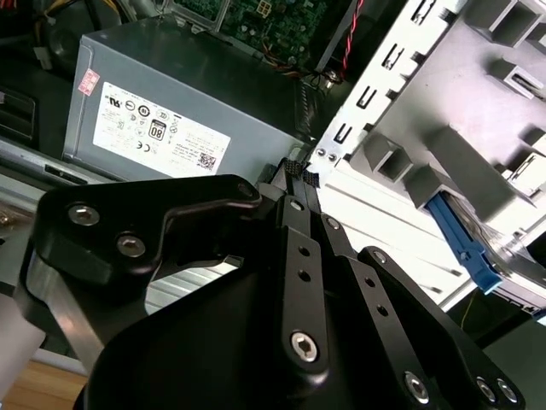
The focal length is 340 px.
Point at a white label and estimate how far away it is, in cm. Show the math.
Location: (135, 128)
Edges: (98, 112), (218, 166)
Span in pixels = sqrt((218 - 98)**2 + (166 - 112)**2) = 132 px
Real span ~ 7.7 cm
Depth = focal length * real span / span in pixels = 340 * 7.7 / 132 = 19.8 cm
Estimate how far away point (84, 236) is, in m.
0.068
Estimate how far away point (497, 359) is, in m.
1.662
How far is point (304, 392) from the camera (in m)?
0.059
